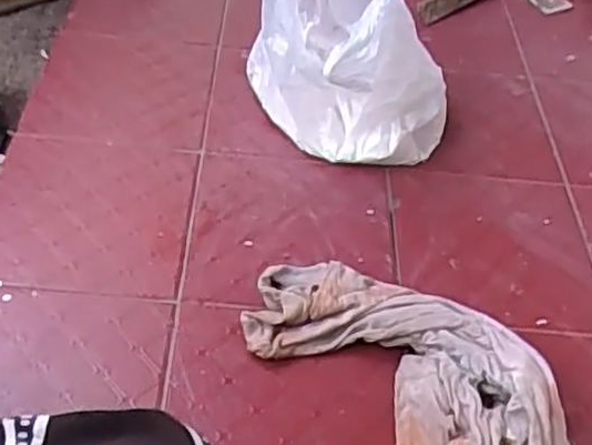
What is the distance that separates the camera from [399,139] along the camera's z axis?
821mm

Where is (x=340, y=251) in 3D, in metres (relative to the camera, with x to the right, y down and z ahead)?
(0.043, 0.028, 0.751)

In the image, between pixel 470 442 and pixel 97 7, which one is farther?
pixel 97 7

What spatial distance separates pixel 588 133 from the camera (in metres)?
0.924

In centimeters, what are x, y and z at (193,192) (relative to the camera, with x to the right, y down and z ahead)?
(-10.5, -3.1, 78.8)

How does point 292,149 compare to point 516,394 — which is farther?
point 292,149

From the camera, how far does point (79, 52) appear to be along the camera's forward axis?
0.912 m

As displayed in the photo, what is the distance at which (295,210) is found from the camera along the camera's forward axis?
30.49 inches

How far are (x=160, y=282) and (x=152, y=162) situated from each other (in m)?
0.147

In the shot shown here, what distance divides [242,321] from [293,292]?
51 millimetres

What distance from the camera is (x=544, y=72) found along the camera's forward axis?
1.002 m

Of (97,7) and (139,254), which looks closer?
(139,254)

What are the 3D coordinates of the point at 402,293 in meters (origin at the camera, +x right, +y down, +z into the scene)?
(0.095, 0.062, 0.691)

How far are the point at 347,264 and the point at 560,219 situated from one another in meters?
0.248

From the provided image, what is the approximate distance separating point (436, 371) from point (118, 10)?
0.628 metres

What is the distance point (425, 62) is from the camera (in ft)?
2.716

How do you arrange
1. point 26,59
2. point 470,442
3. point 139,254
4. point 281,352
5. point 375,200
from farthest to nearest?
1. point 26,59
2. point 375,200
3. point 139,254
4. point 281,352
5. point 470,442

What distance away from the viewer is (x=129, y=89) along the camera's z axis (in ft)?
2.852

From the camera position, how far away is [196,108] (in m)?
0.858

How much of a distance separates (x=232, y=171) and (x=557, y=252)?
33.9 cm

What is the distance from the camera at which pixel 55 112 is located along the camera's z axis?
822 millimetres

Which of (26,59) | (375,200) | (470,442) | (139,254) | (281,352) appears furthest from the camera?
(26,59)

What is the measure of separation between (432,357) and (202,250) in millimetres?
231
